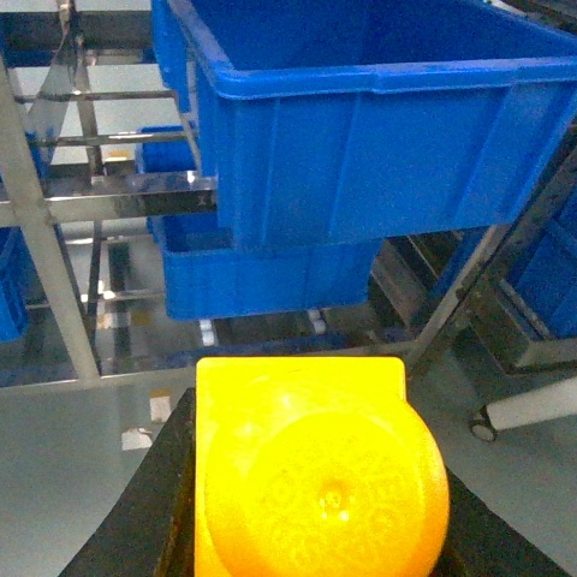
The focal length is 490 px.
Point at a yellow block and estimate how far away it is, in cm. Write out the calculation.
Pixel: (321, 471)
Edges: (196, 467), (442, 467)
Span in the image = 442 − 196 = 246 px
Real span ≈ 3.4 cm
Distance = focal length × real span ÷ span in the image = 490 × 3.4 ÷ 246 = 6.8 cm
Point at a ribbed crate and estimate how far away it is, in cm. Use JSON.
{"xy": [363, 119], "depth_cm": 39.7}
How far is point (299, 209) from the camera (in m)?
0.452
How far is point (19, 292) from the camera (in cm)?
92.6
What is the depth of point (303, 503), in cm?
6.2
